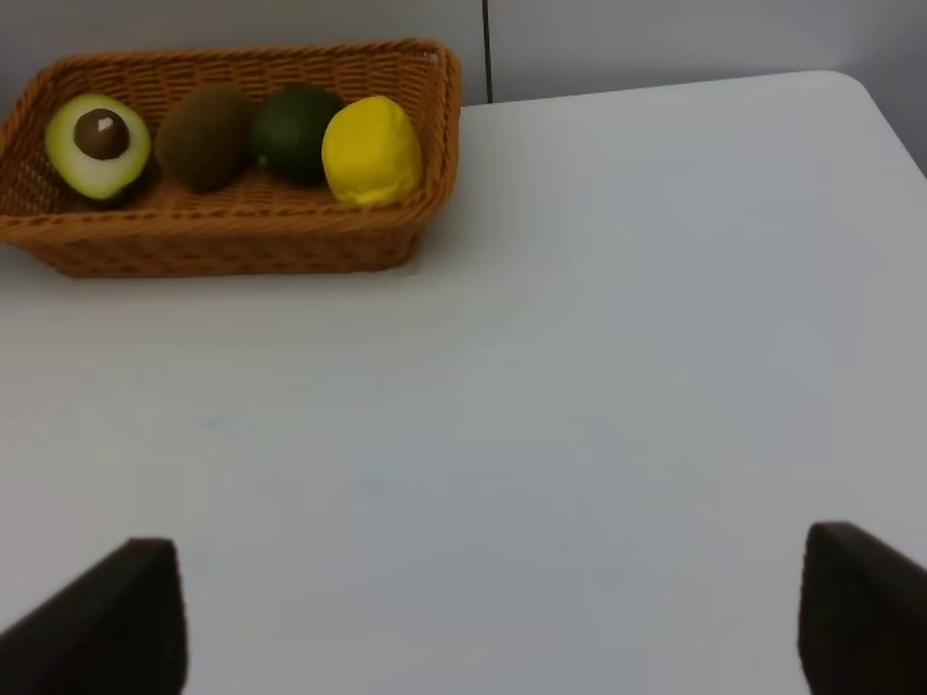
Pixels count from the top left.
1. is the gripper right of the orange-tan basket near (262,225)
yes
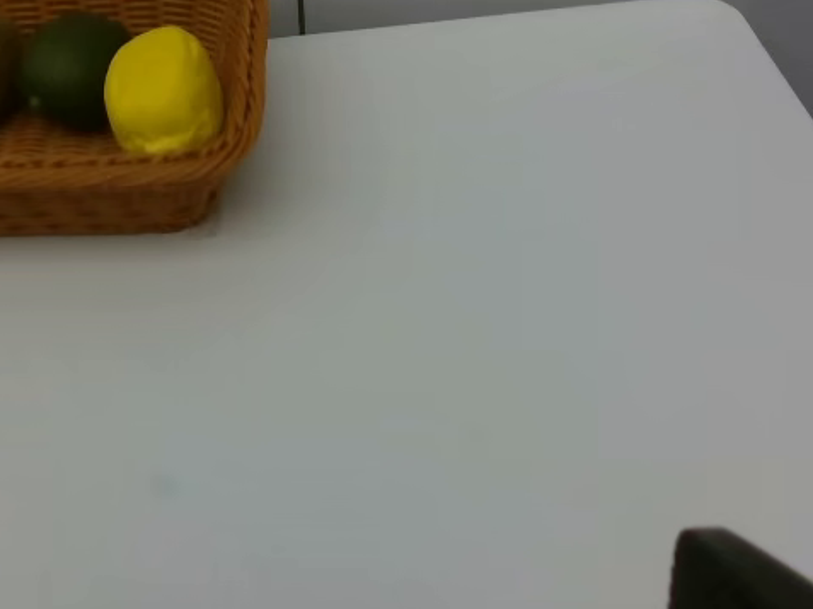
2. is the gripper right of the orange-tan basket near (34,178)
yes
